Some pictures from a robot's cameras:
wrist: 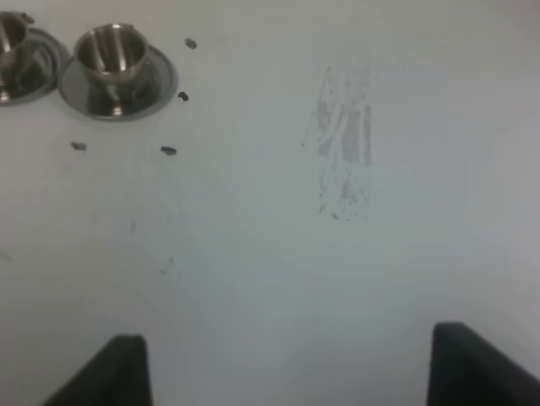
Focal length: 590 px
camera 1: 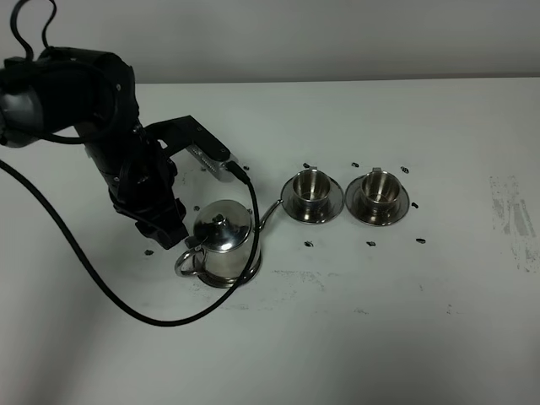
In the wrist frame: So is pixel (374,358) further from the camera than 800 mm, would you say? no
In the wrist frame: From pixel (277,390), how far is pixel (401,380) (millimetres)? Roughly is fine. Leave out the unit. 76
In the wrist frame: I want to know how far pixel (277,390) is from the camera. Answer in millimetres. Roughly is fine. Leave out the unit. 352
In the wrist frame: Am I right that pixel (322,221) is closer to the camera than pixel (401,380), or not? no
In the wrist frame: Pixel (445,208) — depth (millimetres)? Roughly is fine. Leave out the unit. 439
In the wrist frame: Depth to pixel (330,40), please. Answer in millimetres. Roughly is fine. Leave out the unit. 549
